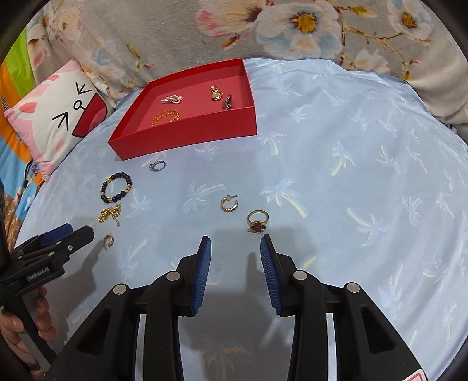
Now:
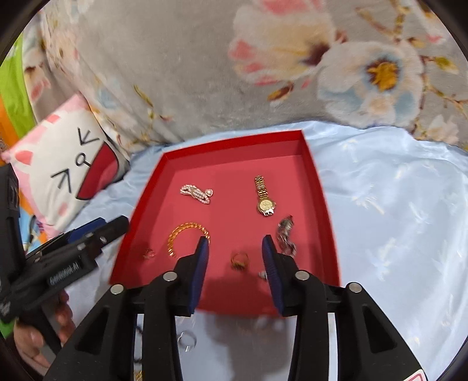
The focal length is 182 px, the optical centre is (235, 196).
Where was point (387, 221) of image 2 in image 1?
[303, 98]
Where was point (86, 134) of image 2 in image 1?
[82, 87]
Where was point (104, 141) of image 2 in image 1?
[96, 92]
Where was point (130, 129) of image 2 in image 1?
[119, 79]
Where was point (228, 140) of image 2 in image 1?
[193, 69]
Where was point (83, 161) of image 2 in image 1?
[79, 106]
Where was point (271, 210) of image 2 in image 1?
[219, 96]
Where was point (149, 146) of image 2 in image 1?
[133, 91]
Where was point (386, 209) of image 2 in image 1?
[303, 94]
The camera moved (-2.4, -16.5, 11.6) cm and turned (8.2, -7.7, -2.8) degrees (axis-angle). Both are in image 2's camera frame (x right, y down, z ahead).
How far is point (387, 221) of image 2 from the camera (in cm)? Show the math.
Match in image 1: (303, 98)
Lens distortion: too large to triangulate
Depth by eye ≈ 17.2 cm
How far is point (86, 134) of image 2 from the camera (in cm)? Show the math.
Match in image 1: (82, 87)
Lens distortion: too large to triangulate
Depth by eye ≈ 37.3 cm
